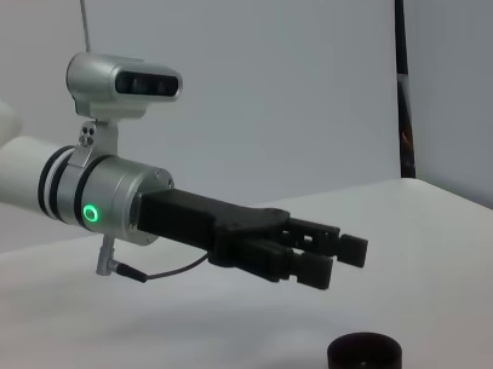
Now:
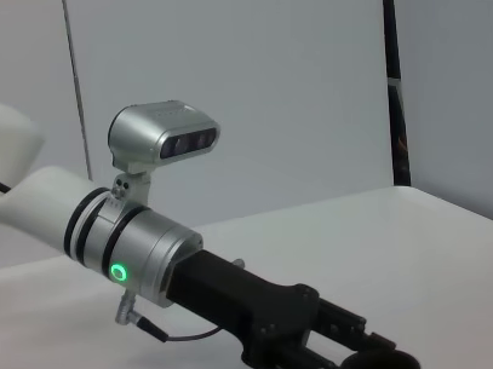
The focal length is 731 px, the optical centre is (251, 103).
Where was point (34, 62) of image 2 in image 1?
[50, 50]
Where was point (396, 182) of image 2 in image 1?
[403, 175]
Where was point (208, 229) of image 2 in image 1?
hidden
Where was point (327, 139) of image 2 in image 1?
[335, 132]
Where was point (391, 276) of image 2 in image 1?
[397, 266]
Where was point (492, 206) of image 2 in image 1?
out of view
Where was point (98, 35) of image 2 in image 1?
[113, 25]
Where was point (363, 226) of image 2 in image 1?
[370, 218]
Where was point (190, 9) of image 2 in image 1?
[203, 1]
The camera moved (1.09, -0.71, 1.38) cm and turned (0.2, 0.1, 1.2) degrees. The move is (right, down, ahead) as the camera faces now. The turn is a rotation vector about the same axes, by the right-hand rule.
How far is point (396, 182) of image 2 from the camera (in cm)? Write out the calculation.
Same point in image 1: (403, 175)
Lens distortion: small
With the camera's turn undone = (403, 175) rotated by (-0.2, -0.1, -1.2) degrees = (403, 174)
Disparity in y = 174 − 182 = -8 px, too small to triangulate
Estimated depth ≈ 101.6 cm
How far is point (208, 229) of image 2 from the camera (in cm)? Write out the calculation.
Same point in image 1: hidden, so can't triangulate
Estimated depth ≈ 89.9 cm
